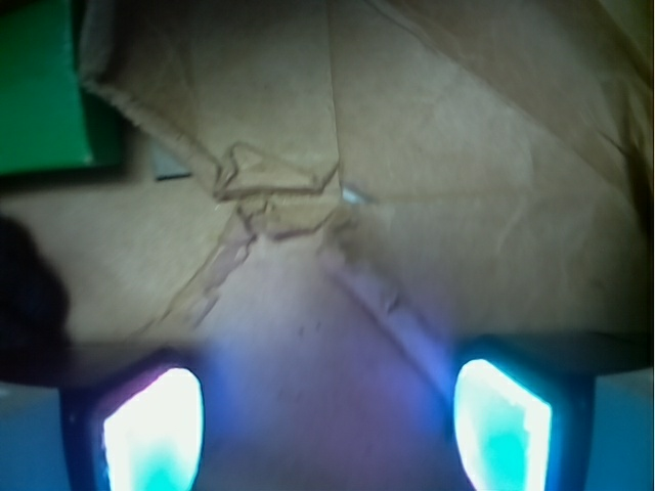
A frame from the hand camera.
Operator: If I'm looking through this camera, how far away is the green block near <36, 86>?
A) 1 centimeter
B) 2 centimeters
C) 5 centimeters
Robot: C
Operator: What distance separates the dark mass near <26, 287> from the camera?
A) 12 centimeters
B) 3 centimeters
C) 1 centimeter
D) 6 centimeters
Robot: D
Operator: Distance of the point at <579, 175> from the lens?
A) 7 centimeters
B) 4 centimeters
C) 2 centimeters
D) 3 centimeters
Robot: A
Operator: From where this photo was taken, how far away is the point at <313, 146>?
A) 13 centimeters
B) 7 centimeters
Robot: B
